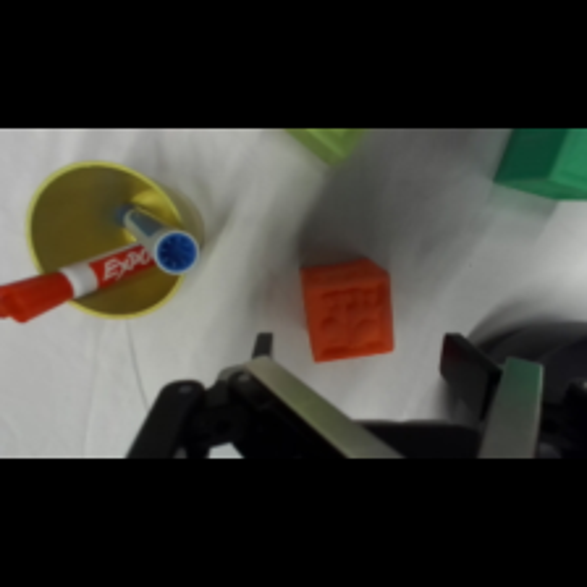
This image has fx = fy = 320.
Which is farther from the spot the photo was taken from, the red marker or the red cube seen at 347,310?

the red cube

checking depth order, the lime cube seen at 328,142 or the yellow cup nearer the camera?

the lime cube

What's the minimum gripper opening that fits around the red cube seen at 347,310? In millimetres, please.

55 millimetres

I want to know how far the yellow cup seen at 111,239 is from the red cube seen at 347,310. In millimetres, please.

170 millimetres

